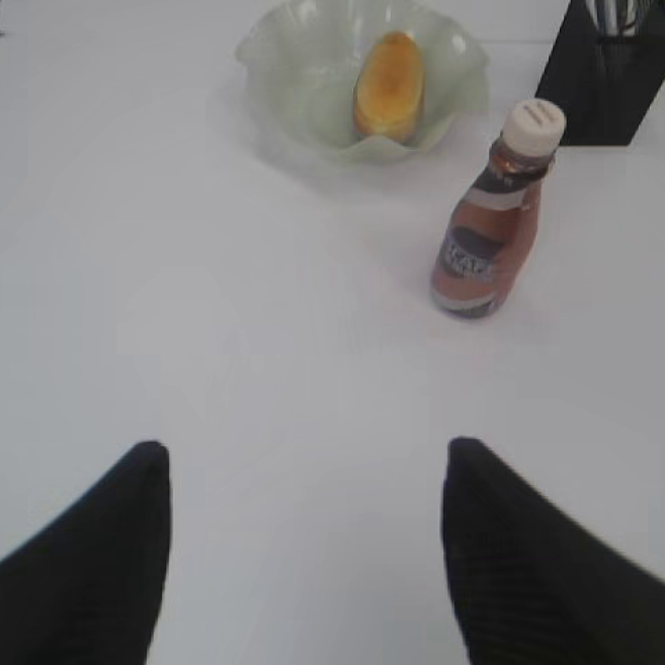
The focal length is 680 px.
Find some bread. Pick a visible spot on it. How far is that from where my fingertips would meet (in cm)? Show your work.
Where the fingertips would meet: at (307, 490), depth ~ 12.0 cm
Bread: at (391, 83), depth ~ 54.1 cm
Ahead = object depth - fingertip depth = 54.1 - 12.0 = 42.1 cm
Right of the fingertips ~ 7.4 cm
Down from the fingertips ~ -21.1 cm
Distance = sqrt(ahead**2 + right**2 + down**2) = sqrt(42.1**2 + 7.4**2 + (-21.1)**2) = 47.7 cm
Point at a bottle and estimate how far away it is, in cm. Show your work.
Position in the image: (492, 227)
Edges: (464, 195), (536, 219)
Apparent size = sqrt((536 - 464)**2 + (219 - 195)**2) = 76 px
True size ~ 4.6 cm
Depth = focal length * true size / apparent size = 680 * 4.6 / 76 = 41.2 cm
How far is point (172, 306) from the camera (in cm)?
48.6
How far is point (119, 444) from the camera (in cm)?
42.6
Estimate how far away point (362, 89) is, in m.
0.548
